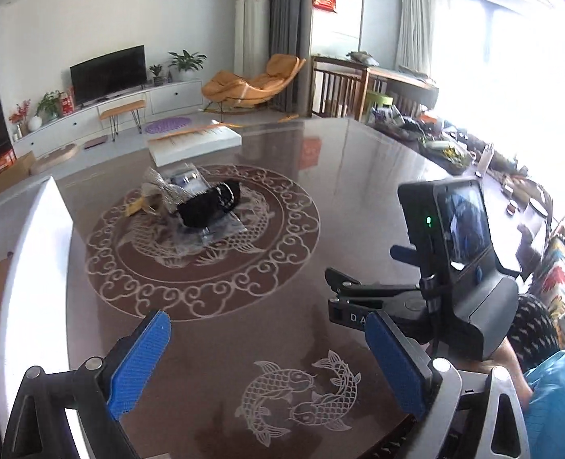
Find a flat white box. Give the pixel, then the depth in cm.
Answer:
(195,145), 50.5 cm

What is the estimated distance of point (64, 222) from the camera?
28.2 cm

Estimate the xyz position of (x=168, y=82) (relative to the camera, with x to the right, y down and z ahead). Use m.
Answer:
(-1.297, -1.756, 2.323)

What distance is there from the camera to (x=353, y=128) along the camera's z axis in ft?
2.478

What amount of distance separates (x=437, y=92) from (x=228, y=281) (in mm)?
3351

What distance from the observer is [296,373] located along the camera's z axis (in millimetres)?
200

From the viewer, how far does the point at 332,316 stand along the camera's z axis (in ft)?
0.603

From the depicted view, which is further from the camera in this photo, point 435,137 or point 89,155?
point 89,155

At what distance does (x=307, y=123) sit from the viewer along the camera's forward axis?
0.748 metres

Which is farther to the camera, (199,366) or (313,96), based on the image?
(313,96)

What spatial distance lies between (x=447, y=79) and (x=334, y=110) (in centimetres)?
161.5

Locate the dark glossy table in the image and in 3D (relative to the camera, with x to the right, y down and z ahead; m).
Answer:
(272, 253), at (-0.013, 0.031, 0.312)

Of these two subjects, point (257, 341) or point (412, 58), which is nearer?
point (257, 341)

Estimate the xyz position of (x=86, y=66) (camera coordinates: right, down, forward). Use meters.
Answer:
(-2.087, -1.861, 1.624)

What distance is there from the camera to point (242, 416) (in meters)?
0.164

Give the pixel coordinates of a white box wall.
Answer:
(38, 269)

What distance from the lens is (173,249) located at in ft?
0.993

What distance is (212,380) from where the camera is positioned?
0.187 m

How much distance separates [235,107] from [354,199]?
97.58 inches

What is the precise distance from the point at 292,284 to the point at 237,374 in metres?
0.121
